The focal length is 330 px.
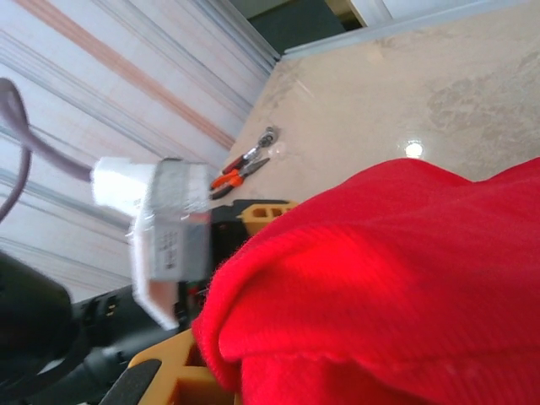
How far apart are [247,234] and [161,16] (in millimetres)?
685

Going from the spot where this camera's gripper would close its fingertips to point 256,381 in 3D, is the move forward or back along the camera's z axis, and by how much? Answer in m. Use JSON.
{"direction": "back", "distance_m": 0.037}

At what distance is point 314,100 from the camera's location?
2.123 ft

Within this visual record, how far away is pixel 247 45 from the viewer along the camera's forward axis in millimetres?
827

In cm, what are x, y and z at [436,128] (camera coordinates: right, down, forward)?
(22.0, -9.4, 43.1)

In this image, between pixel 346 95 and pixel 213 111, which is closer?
pixel 346 95

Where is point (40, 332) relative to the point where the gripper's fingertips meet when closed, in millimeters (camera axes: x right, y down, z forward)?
(-100, 24, 51)

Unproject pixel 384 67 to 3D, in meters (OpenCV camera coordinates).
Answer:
(0.194, -0.223, 0.553)

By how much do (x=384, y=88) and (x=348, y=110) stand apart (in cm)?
6.7

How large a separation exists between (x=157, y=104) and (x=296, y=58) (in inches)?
13.24

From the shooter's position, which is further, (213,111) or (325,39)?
(213,111)

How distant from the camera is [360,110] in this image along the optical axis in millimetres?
546

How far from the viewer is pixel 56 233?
2.192ft

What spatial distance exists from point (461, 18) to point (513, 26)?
0.279 ft

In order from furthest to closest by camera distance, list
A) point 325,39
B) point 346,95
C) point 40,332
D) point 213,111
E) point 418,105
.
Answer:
point 213,111 > point 325,39 > point 346,95 > point 418,105 > point 40,332

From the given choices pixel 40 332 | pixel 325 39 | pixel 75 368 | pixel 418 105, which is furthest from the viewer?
pixel 325 39

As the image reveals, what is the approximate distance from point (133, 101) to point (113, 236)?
299 mm

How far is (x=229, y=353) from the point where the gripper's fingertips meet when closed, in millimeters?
32

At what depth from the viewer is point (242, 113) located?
0.870 metres

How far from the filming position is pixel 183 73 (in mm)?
763

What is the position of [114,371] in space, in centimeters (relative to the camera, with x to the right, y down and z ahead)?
(-8.1, 9.1, 17.4)

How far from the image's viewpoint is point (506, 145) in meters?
0.360

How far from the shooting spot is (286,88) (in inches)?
29.31

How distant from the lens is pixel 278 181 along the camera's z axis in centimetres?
61.1

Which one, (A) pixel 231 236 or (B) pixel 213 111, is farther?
(B) pixel 213 111

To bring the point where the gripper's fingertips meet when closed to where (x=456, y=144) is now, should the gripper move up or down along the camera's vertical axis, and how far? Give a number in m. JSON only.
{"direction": "up", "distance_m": 0.102}

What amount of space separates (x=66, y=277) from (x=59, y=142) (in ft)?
0.921
